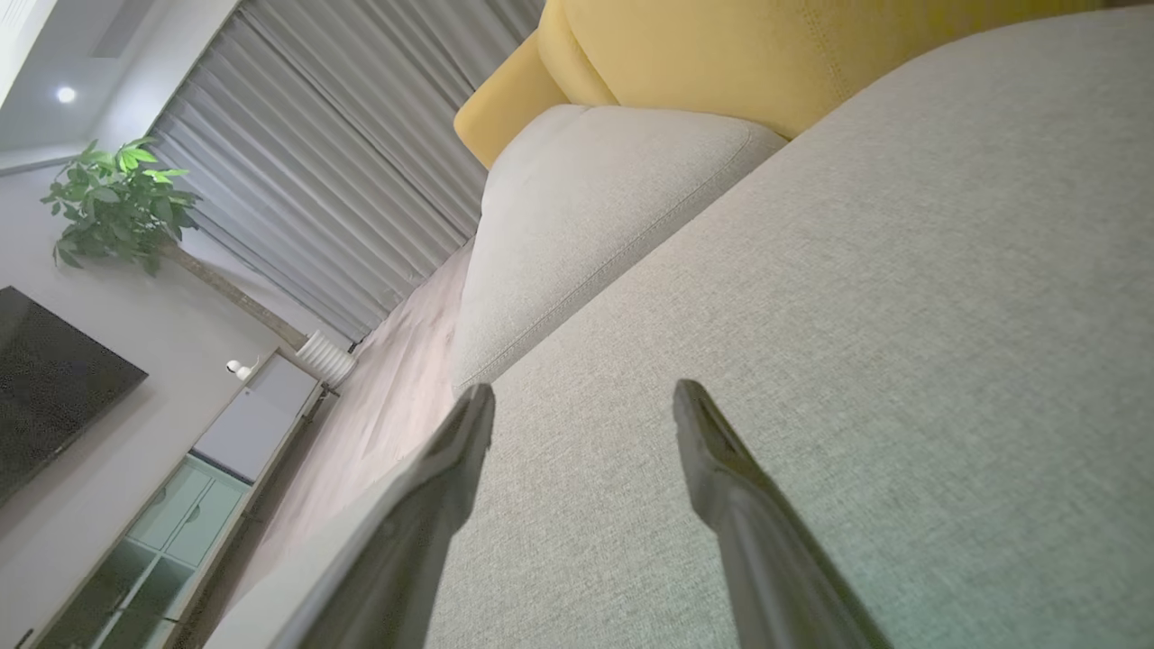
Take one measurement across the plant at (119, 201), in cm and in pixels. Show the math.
Actual size ≈ 66.2 cm
Opposite edges: (119, 148), (119, 260)
Apparent size = 260 - 148 = 112 px
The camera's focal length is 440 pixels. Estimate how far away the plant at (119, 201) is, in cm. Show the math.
Depth = focal length · actual size / apparent size = 440 · 66.2 / 112 = 260.1 cm
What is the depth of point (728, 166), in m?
0.508
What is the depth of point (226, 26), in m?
2.766
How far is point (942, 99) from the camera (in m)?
0.260
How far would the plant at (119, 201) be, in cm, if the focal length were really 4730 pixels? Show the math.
Depth = focal length · actual size / apparent size = 4730 · 66.2 / 112 = 2795.8 cm
